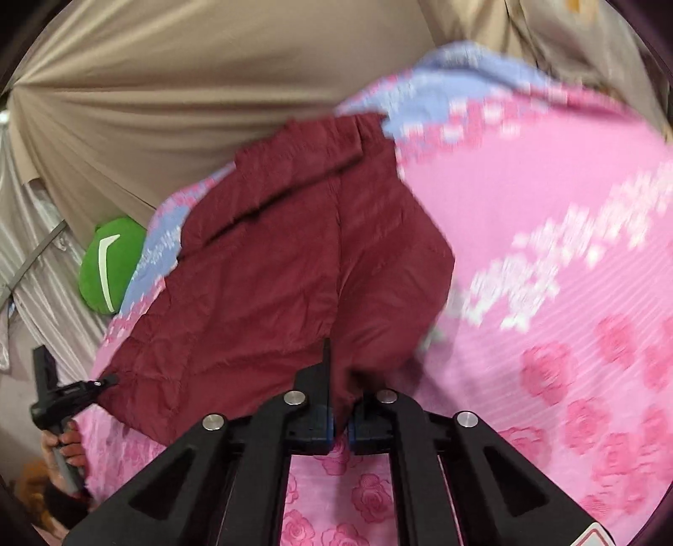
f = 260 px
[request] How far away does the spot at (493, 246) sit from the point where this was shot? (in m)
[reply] 0.194 m
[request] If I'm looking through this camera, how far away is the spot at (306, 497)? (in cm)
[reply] 12.8 cm
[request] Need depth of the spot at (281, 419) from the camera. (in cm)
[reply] 6.9 cm
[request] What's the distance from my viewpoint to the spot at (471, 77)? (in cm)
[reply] 33.8 cm
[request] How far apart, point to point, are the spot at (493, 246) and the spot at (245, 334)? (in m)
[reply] 0.233 m
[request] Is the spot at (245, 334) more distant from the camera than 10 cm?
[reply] Yes
